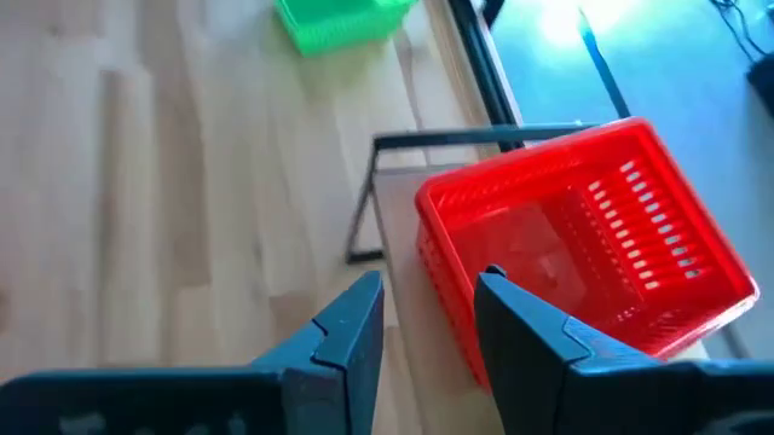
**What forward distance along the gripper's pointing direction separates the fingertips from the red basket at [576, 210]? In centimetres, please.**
15.1

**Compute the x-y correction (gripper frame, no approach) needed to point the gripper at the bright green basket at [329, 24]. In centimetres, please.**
left by 8.2 / up by 10.5

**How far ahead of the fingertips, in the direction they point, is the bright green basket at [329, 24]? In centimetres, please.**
37.8

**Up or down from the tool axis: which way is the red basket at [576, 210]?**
down

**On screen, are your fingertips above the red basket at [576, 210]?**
No

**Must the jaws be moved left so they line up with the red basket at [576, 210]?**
No

